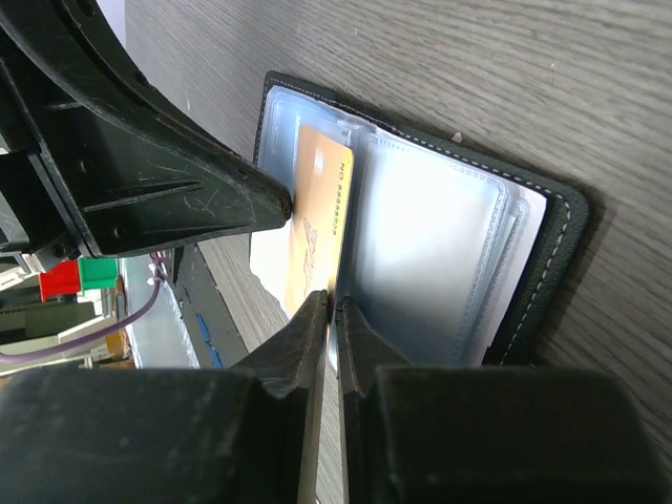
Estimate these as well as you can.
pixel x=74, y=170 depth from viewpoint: 6.1 inches
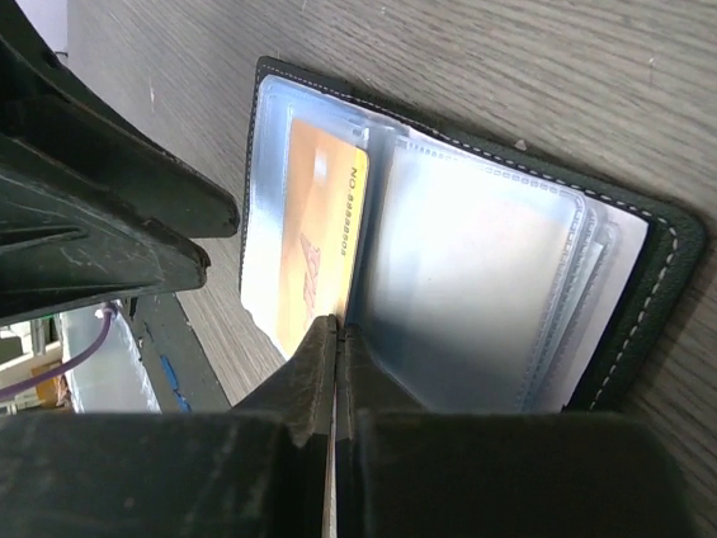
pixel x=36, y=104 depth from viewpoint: 6.2 inches
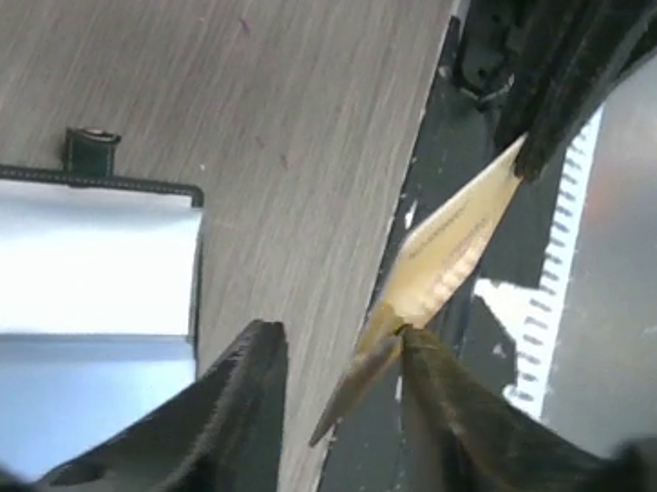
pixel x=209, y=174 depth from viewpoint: 13.7 inches
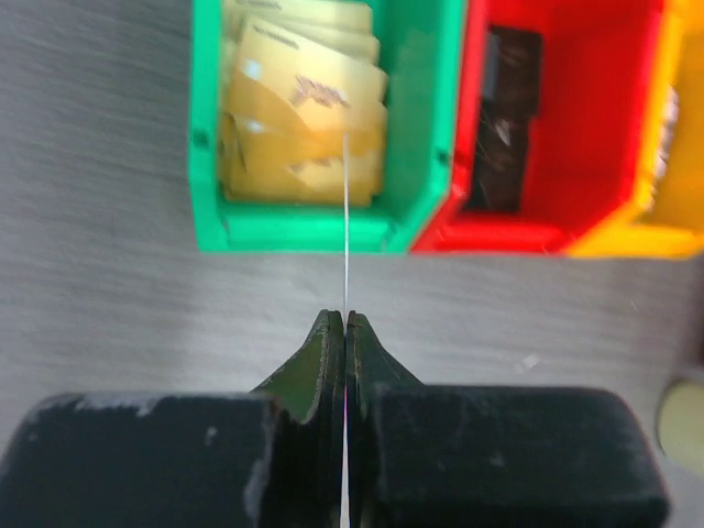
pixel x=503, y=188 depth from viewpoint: 12.0 inches
